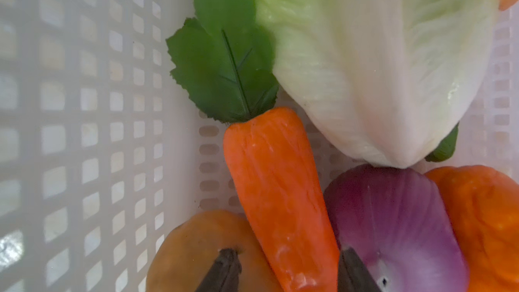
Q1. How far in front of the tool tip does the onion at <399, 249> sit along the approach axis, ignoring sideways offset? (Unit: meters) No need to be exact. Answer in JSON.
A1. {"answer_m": 0.01}

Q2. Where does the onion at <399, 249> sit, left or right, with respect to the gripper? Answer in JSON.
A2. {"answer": "right"}

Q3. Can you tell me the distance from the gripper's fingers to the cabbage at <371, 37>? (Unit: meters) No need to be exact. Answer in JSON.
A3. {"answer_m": 0.08}

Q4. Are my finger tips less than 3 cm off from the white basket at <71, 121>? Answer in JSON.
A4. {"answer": false}

